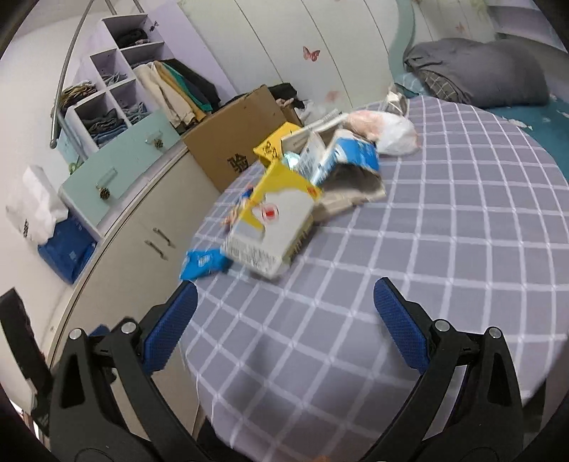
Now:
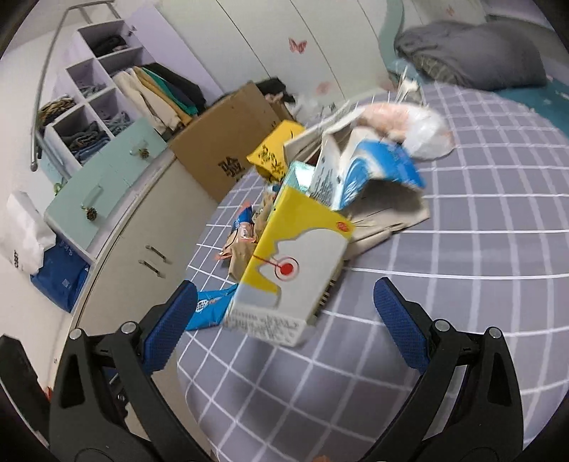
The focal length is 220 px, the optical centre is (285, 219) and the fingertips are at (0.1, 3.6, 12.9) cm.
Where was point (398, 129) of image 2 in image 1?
[375, 131]
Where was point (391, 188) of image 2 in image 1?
[357, 172]
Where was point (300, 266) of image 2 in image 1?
[279, 212]
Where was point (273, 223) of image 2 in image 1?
[264, 181]
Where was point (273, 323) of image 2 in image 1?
[257, 254]
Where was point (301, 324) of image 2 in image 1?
[277, 260]
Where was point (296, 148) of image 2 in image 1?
[291, 142]
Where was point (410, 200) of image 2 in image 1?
[372, 183]
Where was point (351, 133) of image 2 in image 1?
[334, 133]
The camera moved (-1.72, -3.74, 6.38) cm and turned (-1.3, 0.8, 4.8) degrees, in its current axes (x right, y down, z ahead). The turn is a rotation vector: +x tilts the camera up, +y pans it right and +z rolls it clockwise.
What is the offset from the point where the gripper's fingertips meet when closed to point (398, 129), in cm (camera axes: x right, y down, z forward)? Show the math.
In image 1: (375, 131)
Lens distortion: too large to triangulate
Estimated depth ≈ 20.9 cm
Right of the camera ≈ 12.8 cm
Down from the camera ≈ -10.2 cm
From the fingertips = (right, down, depth) - fingertips = (12.8, -10.2, 20.9) - (0.1, 3.6, 12.9) = (12.7, -13.8, 8.0) cm
Between the fingers? no
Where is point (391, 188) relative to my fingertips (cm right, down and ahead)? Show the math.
In image 1: (357, 172)
Lens distortion: too large to triangulate
Estimated depth ≈ 17.4 cm
Right of the camera ≈ 9.2 cm
Down from the camera ≈ -2.7 cm
From the fingertips = (right, down, depth) - fingertips = (9.2, -2.7, 17.4) - (0.1, 3.6, 12.9) = (9.1, -6.3, 4.5) cm
Between the fingers? no
